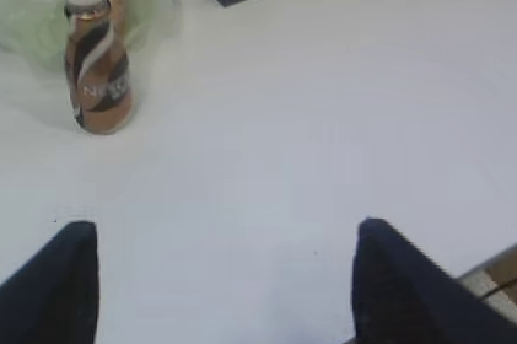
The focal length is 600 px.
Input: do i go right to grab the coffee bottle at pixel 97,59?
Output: No.
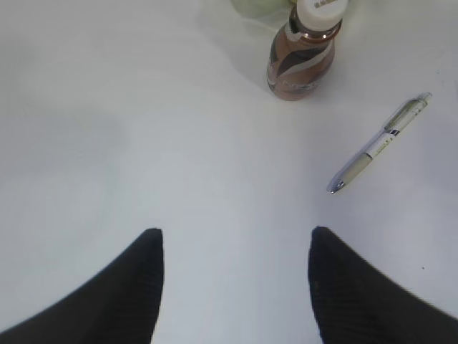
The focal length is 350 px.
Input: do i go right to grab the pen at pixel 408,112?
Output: Yes.
